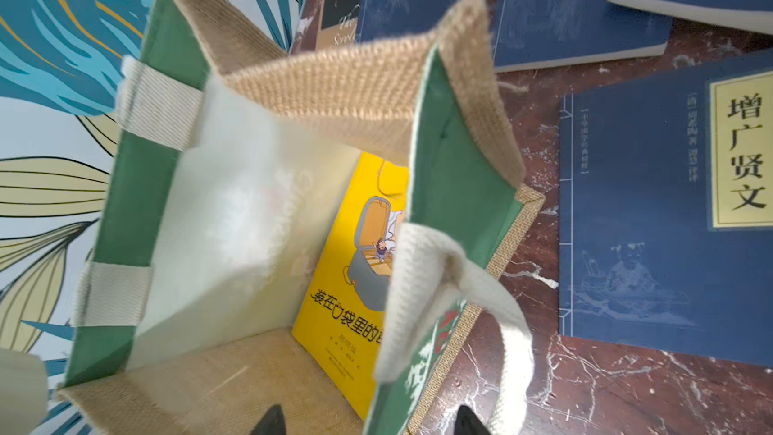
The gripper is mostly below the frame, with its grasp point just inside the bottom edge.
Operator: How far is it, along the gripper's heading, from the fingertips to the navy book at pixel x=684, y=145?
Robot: about 15.7cm
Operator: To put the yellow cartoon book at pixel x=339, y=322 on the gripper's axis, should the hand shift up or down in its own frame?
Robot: down
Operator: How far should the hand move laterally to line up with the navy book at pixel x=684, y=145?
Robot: 22.0cm right
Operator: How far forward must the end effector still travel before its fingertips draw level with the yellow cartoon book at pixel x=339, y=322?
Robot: about 18.7cm
